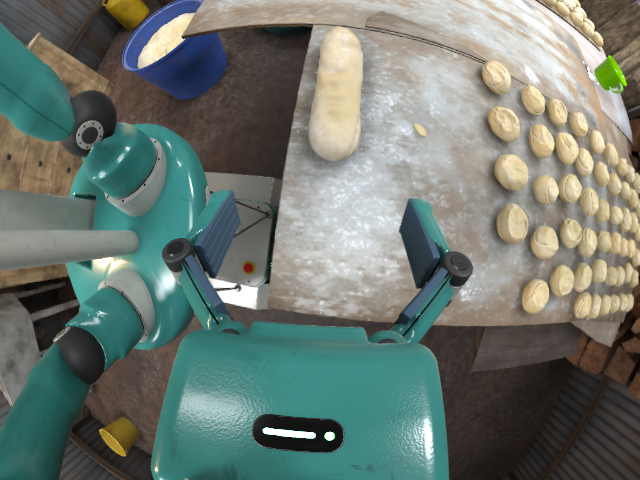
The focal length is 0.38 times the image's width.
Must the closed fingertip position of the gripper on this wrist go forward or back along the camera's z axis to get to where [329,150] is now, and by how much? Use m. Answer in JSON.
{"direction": "forward", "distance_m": 0.121}

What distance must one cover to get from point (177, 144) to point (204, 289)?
1.467 feet

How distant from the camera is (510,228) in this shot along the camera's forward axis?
253 mm

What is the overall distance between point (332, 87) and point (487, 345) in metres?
0.477

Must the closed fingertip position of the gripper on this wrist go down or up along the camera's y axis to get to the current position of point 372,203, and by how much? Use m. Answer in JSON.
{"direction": "up", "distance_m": 0.027}

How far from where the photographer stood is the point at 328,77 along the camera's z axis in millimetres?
251

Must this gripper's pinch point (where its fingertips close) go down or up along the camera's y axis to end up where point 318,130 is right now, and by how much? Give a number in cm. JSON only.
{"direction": "up", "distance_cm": 10.6}

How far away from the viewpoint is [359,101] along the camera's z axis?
0.261 metres

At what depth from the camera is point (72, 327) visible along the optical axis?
0.786 ft

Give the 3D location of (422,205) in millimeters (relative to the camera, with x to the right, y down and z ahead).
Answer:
(54, -18, 118)

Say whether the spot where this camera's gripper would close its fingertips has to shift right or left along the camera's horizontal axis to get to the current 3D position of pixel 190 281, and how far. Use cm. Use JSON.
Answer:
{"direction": "left", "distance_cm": 5.0}

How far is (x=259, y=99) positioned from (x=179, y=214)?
0.881m

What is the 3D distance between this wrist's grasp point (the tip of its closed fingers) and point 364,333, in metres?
0.086

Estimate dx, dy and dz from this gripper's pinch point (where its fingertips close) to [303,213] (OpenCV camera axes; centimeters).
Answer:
(-2.0, -1.5, 15.7)

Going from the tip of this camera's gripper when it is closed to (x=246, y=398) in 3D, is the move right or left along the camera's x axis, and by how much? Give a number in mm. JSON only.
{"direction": "left", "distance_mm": 16}

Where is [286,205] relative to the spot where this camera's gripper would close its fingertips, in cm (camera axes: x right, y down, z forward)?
(-4.1, -2.5, 15.8)

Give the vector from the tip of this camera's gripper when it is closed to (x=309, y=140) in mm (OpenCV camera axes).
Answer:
(-13, -109, 154)

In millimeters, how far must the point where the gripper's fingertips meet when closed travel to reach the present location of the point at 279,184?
781

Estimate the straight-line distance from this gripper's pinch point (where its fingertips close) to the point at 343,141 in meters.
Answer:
0.150

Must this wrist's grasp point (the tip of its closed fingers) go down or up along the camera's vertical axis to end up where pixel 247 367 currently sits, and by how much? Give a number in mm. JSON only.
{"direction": "down", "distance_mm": 47}
